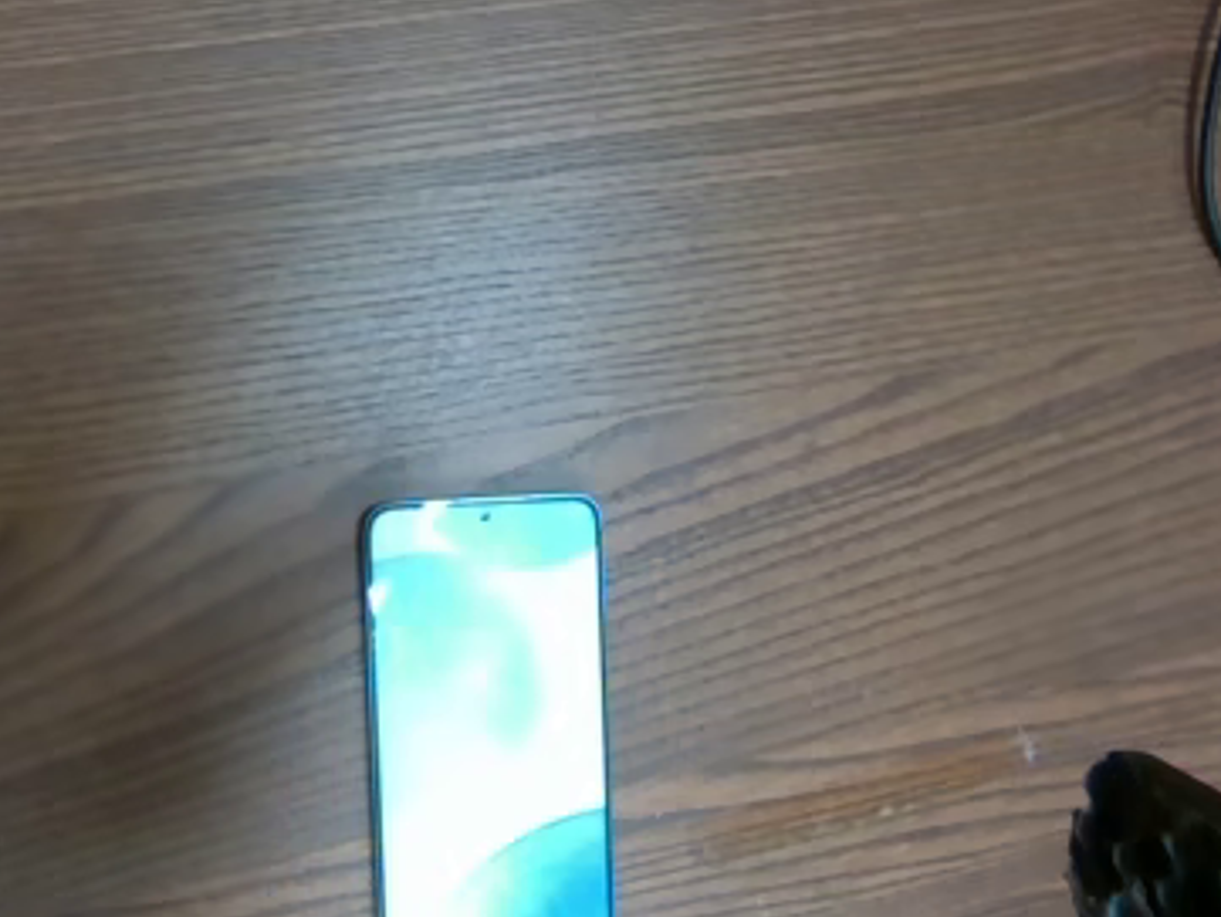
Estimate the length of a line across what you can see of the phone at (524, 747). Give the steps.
Real size ≈ 7.4 cm
Opposite edges: (374, 754), (607, 744)
Size in pixels = sqrt((607 - 374)^2 + (754 - 744)^2) = 233 px
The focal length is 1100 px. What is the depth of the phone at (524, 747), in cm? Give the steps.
Distance from the camera = focal length * real size / size in pixels = 1100 * 7.4 / 233 = 34.9 cm
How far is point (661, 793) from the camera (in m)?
0.364
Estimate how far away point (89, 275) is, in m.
0.329
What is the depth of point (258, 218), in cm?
33.9
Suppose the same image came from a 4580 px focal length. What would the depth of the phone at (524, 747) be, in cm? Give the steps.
Distance from the camera = focal length * real size / size in pixels = 4580 * 7.4 / 233 = 145.5 cm
